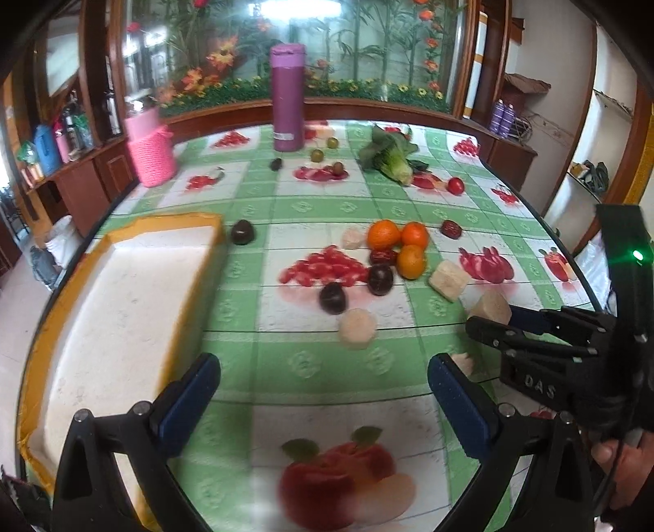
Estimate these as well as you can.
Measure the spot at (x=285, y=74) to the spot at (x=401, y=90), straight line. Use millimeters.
1034 mm
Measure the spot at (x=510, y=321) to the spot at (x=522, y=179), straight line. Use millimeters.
1652 mm
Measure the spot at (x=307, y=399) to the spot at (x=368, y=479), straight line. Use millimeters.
73 mm
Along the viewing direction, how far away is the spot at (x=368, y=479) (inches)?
4.9 in
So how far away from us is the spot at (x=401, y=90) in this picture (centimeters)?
98.1 cm
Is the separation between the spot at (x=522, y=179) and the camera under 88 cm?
no
